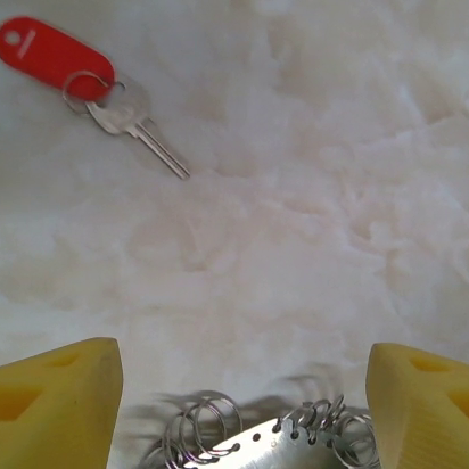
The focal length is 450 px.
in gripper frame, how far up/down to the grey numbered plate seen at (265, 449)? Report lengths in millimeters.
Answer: Go 110 millimetres down.
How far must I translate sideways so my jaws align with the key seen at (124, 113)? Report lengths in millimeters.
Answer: Maybe 52 millimetres to the left.
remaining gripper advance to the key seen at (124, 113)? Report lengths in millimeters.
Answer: 119 millimetres from the fingertips.
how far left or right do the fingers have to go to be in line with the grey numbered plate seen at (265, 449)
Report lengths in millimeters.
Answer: That's 9 millimetres to the right.
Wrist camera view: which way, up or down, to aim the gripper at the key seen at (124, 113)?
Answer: Up in the wrist-cam view.
